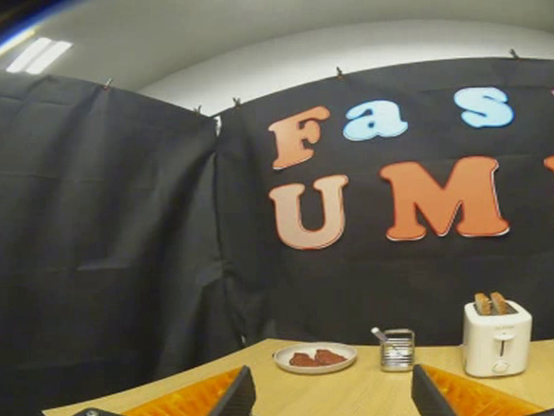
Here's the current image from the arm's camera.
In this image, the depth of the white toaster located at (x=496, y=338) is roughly 422 mm.
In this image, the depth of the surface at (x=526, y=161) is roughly 722 mm.
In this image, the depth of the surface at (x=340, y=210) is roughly 1097 mm.
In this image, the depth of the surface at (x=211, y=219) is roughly 1441 mm.
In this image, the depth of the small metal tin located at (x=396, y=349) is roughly 602 mm.
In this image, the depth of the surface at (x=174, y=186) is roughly 1336 mm.
